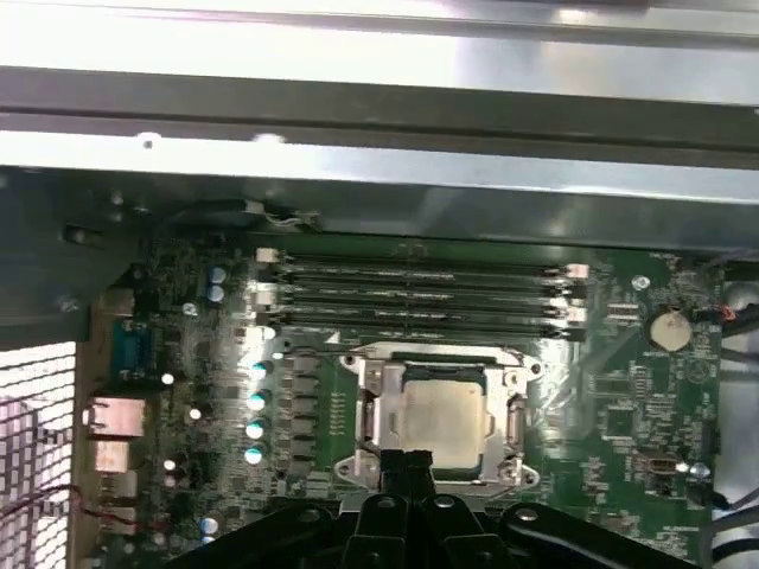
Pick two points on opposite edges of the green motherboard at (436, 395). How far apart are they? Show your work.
Physical size ≈ 28.1 cm
Edges: (144, 399), (716, 393)
Apparent size = √((716 - 144)² + (399 - 393)²) = 572 px
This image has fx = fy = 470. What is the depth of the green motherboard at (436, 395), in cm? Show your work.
Depth = focal length × physical size / apparent size = 470 × 28.1 / 572 = 23.1 cm
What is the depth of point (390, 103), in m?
0.088
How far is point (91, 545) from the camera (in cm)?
21.5
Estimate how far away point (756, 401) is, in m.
0.252
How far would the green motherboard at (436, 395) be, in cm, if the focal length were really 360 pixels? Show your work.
Depth = focal length × physical size / apparent size = 360 × 28.1 / 572 = 17.7 cm
